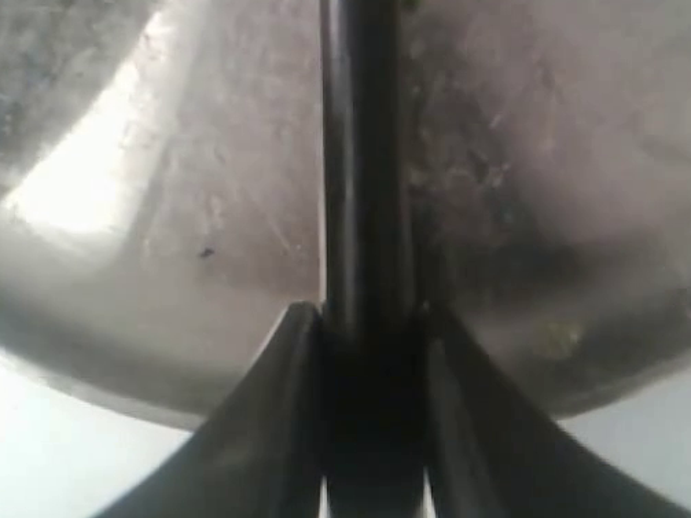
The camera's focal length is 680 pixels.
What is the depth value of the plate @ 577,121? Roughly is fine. Roughly 121 mm.
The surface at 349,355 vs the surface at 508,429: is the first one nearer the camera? no
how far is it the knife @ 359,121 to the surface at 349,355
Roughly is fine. Estimated: 38 mm.
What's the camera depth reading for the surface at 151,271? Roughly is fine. Somewhere near 136 mm.
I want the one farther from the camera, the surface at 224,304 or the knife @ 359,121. The more distant is the surface at 224,304.
